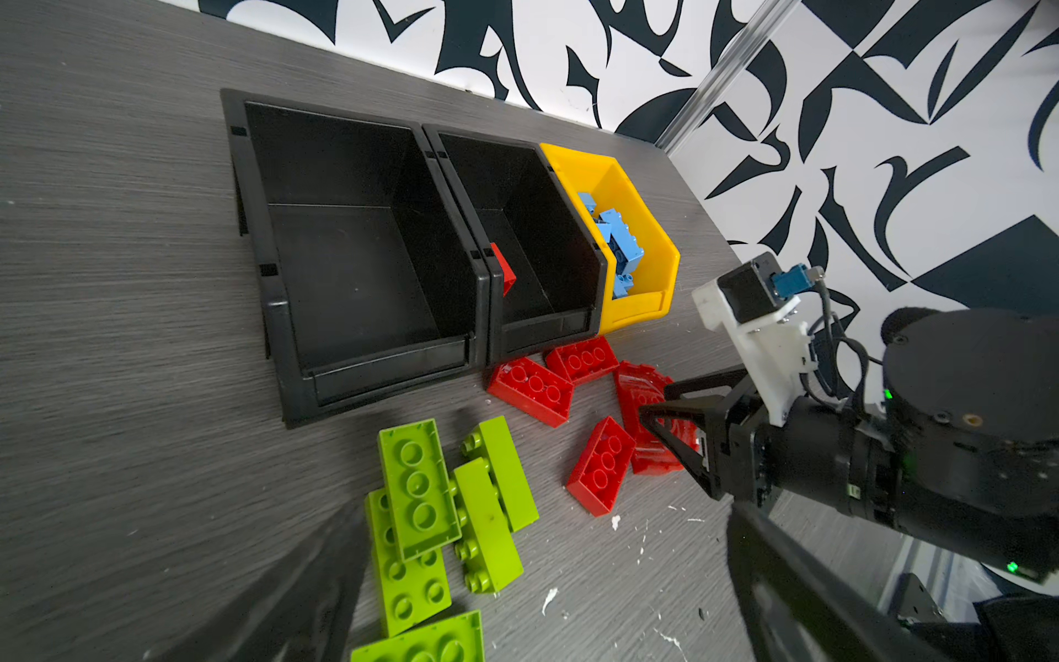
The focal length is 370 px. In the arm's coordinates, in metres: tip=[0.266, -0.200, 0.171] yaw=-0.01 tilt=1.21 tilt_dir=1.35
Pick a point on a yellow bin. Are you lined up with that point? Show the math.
Yellow bin: at (590, 173)
Going straight down, the gripper lands at: (407, 590)
Offset right in the image ≈ 0.117 m
Offset up in the image ≈ 0.376 m
Image right, in the arm's axes = (cos(yaw), sin(yaw)) = (cos(-0.01), sin(-0.01)) = (1.000, -0.010)
Image up, in the arm's axes = (-sin(yaw), cos(yaw)) = (0.010, 1.000)
Move = offset right * image right + offset up * image up = 0.117 * (1.000, -0.010) + 0.376 * (0.010, 1.000) = (0.121, 0.375) m
New position = tip + move = (0.266, -0.200) + (0.121, 0.375) = (0.387, 0.175) m
Length of the move = sqrt(0.121^2 + 0.375^2) = 0.394 m
Lined up (within 0.02 m)? 0.394 >= 0.02, so no
